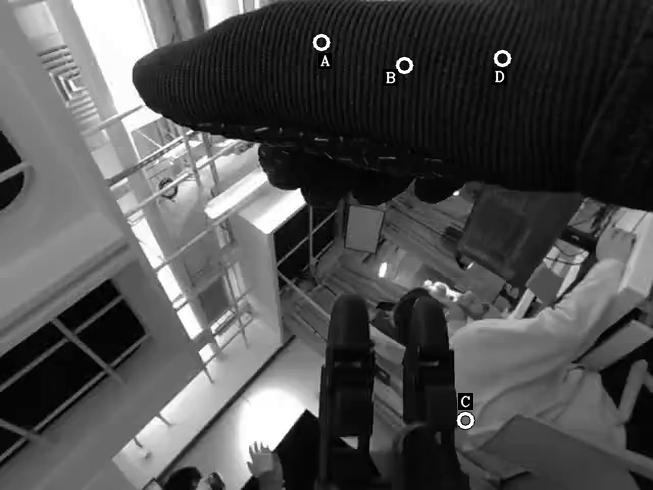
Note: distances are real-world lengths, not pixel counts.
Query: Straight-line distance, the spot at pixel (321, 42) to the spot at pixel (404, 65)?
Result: 1.4 centimetres
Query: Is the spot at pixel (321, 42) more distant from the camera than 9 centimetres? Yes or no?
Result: no
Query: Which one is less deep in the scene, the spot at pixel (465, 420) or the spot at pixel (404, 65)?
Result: the spot at pixel (404, 65)
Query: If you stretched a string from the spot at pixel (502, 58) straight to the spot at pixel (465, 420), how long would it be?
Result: 100.5 centimetres
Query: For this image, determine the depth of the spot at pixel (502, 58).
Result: 5.6 centimetres
